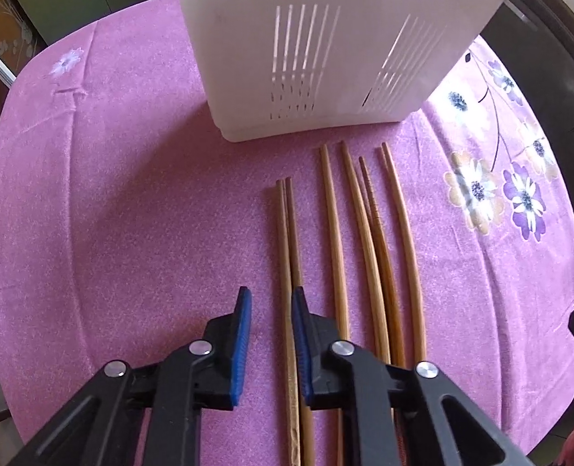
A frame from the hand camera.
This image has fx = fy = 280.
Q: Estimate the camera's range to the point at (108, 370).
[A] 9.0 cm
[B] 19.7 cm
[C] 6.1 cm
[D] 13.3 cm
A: [C]
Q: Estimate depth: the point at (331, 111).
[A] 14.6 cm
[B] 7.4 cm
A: [A]
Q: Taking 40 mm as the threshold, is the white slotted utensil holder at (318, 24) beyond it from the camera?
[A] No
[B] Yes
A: [B]
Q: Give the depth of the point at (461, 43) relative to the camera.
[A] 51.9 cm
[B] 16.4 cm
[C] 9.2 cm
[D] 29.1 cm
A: [C]
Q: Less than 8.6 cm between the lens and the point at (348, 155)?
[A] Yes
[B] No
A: [B]
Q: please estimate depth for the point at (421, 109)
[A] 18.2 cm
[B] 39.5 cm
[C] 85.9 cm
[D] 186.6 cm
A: [A]
